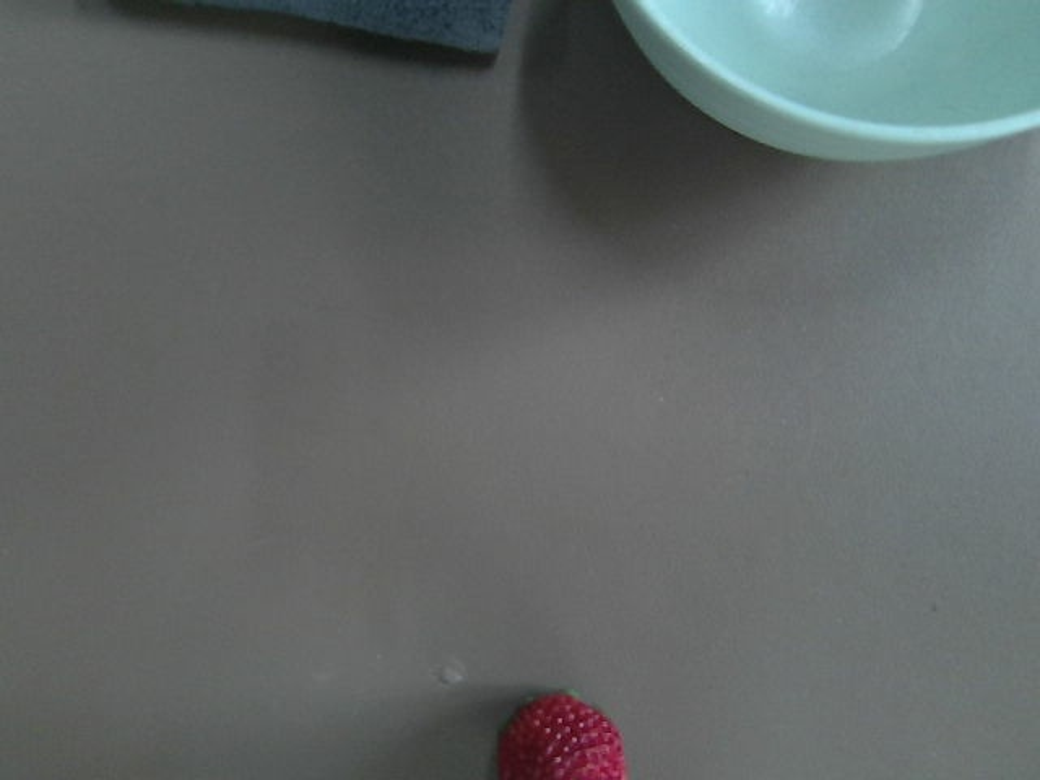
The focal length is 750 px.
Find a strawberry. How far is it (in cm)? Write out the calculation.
Location: (558, 738)
Edges: (501, 736), (619, 736)
Size in the image = 619 - 501 = 118 px
True size ≈ 2.9 cm
Distance = focal length * true size / size in the image = 750 * 2.9 / 118 = 18.4 cm
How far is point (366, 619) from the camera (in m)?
0.20
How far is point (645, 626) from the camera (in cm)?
19.7
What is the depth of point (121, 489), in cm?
20.6
